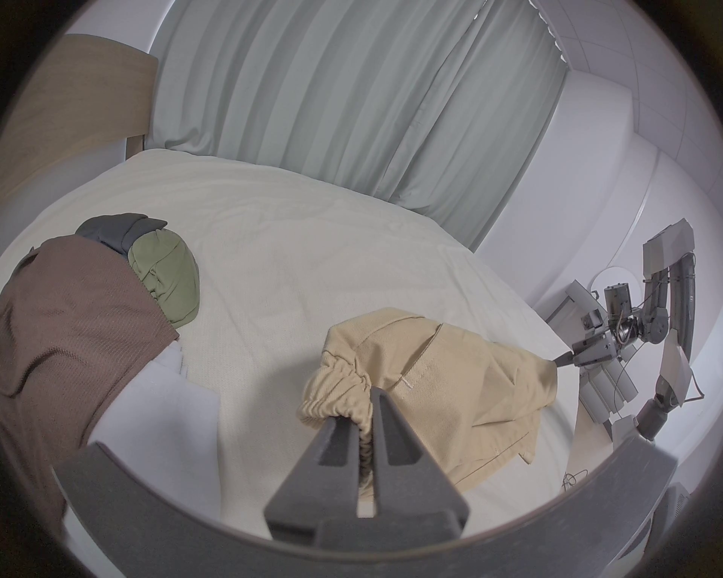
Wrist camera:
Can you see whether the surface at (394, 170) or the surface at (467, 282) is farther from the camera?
The surface at (394, 170)
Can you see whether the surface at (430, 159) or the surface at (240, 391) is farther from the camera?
The surface at (430, 159)
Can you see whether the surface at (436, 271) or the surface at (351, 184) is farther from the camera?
The surface at (351, 184)
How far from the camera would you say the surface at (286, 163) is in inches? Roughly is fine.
Approx. 36 in
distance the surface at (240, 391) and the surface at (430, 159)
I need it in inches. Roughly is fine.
Approx. 60 in
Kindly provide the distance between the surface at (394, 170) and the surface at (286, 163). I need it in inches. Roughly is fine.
Approx. 26 in
